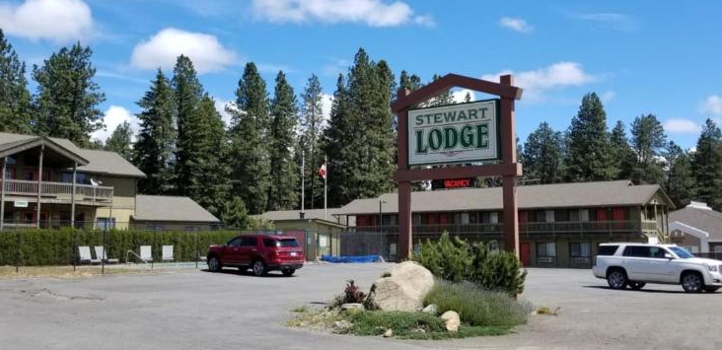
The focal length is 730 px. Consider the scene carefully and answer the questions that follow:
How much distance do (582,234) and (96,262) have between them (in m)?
37.3

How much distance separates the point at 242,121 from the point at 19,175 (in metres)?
33.2

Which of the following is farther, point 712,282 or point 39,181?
point 39,181

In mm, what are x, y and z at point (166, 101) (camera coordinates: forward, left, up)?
(71498, 19301, 7333)

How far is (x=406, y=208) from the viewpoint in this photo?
22.6 m

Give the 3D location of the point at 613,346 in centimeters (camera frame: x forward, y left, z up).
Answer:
(1392, -480, -325)

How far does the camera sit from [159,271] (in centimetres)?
3317

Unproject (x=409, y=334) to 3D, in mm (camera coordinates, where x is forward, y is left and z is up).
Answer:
(14882, -993, -3250)

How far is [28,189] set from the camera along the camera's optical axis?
43.8 m

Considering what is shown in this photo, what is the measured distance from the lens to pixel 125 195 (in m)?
52.2

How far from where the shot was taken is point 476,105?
21.2 meters

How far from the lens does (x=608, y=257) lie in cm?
3066

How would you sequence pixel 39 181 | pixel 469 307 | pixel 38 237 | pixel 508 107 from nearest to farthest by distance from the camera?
pixel 469 307, pixel 508 107, pixel 38 237, pixel 39 181

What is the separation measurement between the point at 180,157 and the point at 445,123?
54.5m

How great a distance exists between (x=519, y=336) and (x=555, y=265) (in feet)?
149

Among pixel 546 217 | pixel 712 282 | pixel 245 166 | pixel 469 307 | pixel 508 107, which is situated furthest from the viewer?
pixel 245 166

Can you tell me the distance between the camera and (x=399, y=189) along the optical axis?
2315cm

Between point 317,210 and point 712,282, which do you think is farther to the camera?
point 317,210

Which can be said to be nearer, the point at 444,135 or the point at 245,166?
the point at 444,135

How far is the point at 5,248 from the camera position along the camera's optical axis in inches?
1270

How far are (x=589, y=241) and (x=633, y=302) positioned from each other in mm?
35166

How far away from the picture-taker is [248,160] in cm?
7476

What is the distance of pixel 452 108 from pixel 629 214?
3938cm
